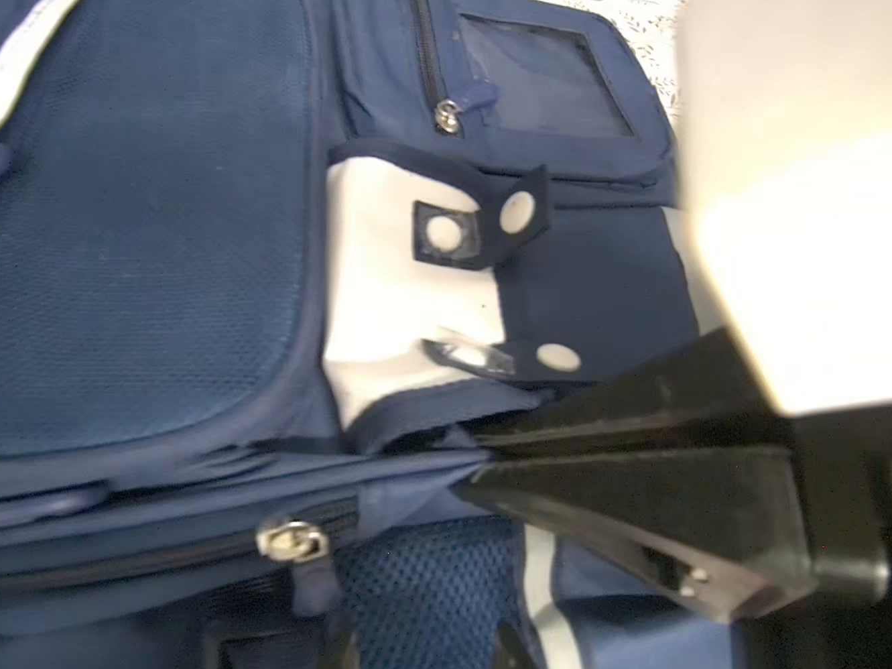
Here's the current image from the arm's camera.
### For a person facing the camera, which one is on their left, the zip slider at 480,93 or the black zip at 337,515?
the zip slider

### Which direction should the black zip at 337,515 be pushed, away from the camera or toward the camera, so it ends up the same distance from the lens as the zip slider at 480,93?
away from the camera

### If the black zip at 337,515 is towed to the right on screen, is it being pulled toward the zip slider at 480,93?
yes

### Is it false that the zip slider at 480,93 is closer to the camera than the black zip at 337,515?
yes

